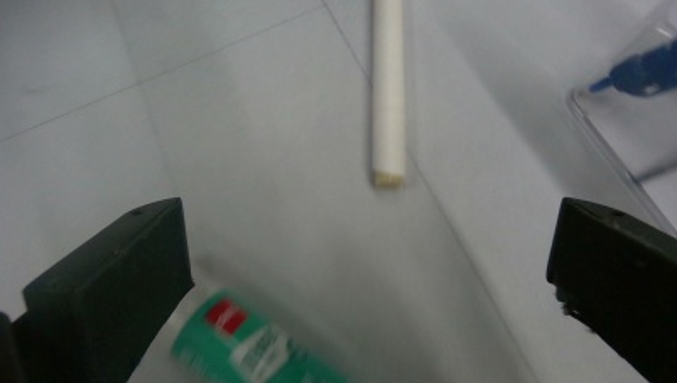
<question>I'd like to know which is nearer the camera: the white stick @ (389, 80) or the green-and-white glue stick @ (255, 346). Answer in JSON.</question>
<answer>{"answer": "green-and-white glue stick"}</answer>
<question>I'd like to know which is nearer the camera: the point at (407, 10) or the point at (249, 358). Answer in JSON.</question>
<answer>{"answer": "point at (249, 358)"}</answer>
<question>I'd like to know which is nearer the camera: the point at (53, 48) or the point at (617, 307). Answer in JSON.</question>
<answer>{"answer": "point at (617, 307)"}</answer>
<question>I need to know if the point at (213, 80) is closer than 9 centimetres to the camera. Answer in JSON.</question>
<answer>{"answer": false}</answer>
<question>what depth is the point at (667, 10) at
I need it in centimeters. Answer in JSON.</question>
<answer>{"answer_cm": 15.8}</answer>
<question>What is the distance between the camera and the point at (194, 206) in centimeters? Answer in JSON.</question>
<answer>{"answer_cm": 14.4}</answer>
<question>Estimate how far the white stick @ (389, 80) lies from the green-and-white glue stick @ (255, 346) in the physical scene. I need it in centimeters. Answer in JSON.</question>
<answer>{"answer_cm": 11.3}</answer>
